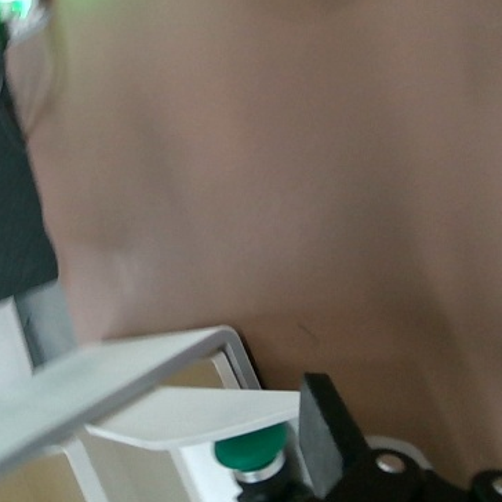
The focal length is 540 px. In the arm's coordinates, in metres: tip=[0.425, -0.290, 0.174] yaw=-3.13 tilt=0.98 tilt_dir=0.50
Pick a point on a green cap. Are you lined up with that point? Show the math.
Green cap: pixel (251, 451)
Spot straight below the gripper: (445, 218)
Offset right in the image: about -0.018 m
Offset up in the image: about -0.104 m
Image right, in the arm's axes = (cos(yaw), sin(yaw)) = (cos(-3.13), sin(-3.13)) = (-1.000, -0.012)
Image up, in the arm's axes = (-sin(yaw), cos(yaw)) = (0.012, -1.000)
Move = offset right * image right + offset up * image up = -0.018 * (-1.000, -0.012) + (-0.104) * (0.012, -1.000) = (0.017, 0.104) m
Target = tip + move = (0.425, -0.290) + (0.017, 0.104) = (0.442, -0.186) m
Length of the move = sqrt(0.017^2 + 0.104^2) = 0.105 m
Lined up (within 0.02 m)? 0.105 >= 0.02, so no
